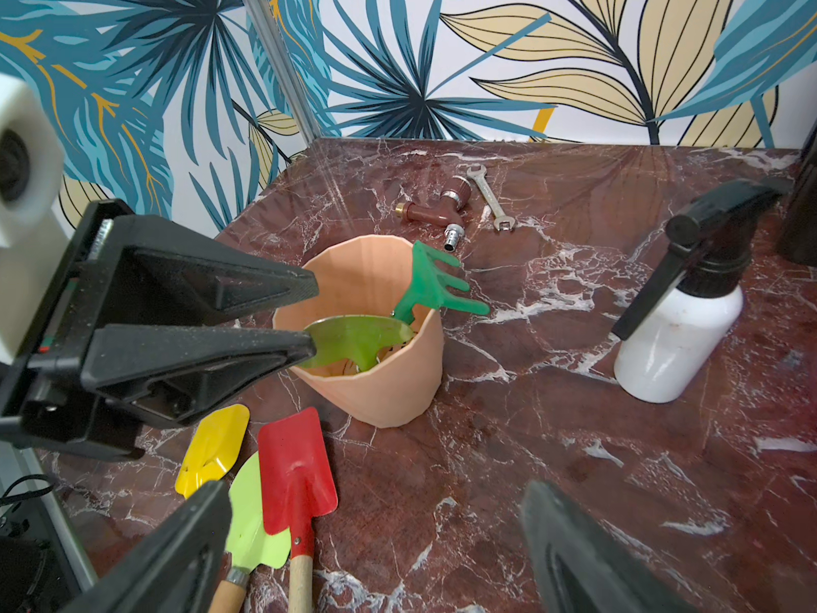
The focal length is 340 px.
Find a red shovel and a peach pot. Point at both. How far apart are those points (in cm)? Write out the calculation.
Red shovel: pixel (296, 475), depth ≈ 32.4 cm
Peach pot: pixel (361, 271), depth ≈ 33.0 cm
Offset across the image ≈ 19.0 cm
Depth offset = 33.0 - 32.4 = 0.6 cm
Distance = √(offset across the image² + depth offset²) = √(19.0² + 0.6²) = 19.0 cm
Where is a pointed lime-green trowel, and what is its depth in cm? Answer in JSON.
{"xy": [252, 547], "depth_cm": 29.6}
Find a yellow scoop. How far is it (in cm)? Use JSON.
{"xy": [211, 454], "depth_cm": 34.1}
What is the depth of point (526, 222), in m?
0.437
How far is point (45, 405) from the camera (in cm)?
12.1
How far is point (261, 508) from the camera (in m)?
0.313
